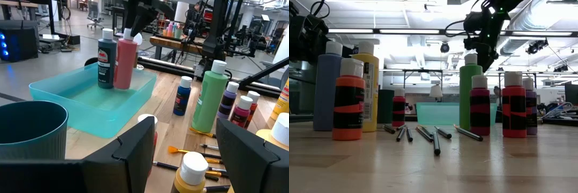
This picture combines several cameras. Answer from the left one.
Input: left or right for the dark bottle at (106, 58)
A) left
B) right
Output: A) left
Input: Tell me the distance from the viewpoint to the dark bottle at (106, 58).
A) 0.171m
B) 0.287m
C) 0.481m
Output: C) 0.481m
